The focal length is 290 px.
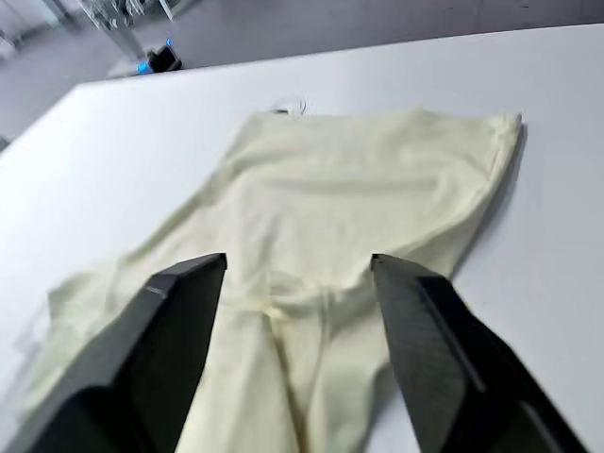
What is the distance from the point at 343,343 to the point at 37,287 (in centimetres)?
36.1

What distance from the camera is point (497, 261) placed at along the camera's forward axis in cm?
19.6

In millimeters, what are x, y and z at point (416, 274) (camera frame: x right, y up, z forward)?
(31, -8, 77)

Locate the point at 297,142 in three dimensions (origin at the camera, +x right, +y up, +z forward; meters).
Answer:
(-0.005, 0.116, 0.330)

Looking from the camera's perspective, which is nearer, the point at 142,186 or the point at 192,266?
the point at 192,266

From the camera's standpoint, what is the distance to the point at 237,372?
20.2cm

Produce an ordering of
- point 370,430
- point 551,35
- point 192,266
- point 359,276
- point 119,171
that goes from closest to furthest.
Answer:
point 192,266 < point 370,430 < point 359,276 < point 551,35 < point 119,171

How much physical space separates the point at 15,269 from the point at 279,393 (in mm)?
401

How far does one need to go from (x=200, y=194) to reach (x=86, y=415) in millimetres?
302

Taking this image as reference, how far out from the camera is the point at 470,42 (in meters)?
0.337

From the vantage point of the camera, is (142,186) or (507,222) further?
(142,186)

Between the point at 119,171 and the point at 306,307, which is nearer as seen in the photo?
the point at 306,307

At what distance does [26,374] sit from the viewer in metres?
0.262

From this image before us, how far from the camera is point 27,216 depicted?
1.408ft

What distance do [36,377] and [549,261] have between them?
1.389ft

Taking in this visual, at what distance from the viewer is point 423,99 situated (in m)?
0.308

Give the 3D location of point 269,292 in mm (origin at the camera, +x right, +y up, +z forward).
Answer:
(-26, -40, 230)

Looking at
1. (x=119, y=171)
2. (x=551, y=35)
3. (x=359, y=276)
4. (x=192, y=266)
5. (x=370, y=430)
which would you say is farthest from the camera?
(x=119, y=171)

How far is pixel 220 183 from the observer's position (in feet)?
1.082

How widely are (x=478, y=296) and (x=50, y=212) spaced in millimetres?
540

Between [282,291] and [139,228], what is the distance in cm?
20.9

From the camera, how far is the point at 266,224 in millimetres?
274

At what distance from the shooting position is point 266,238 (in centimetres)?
26.4
